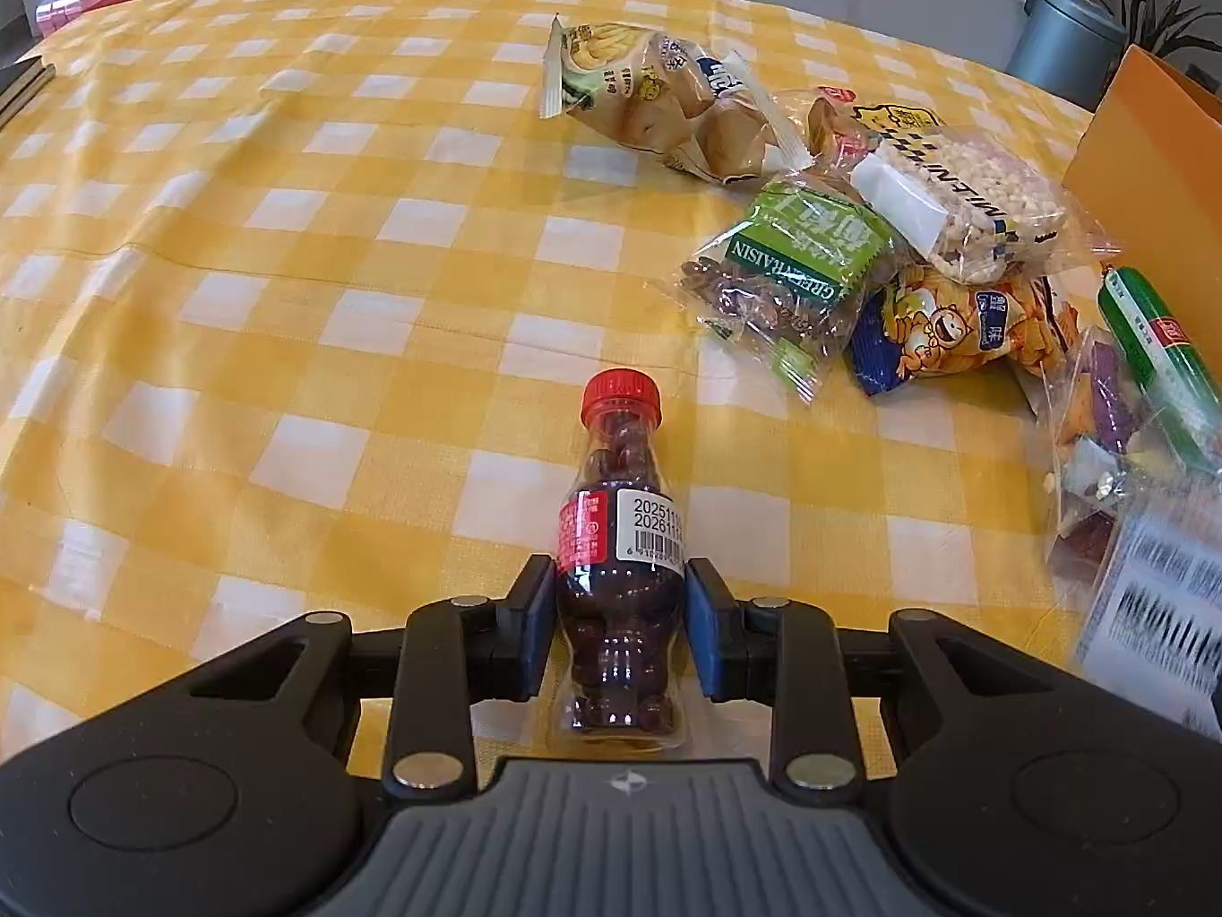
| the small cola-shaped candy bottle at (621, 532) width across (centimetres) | 3 |
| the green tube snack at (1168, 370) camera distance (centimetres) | 15 |
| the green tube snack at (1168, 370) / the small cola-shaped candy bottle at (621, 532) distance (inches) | 6 |
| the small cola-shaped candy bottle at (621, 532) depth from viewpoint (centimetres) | 14 |
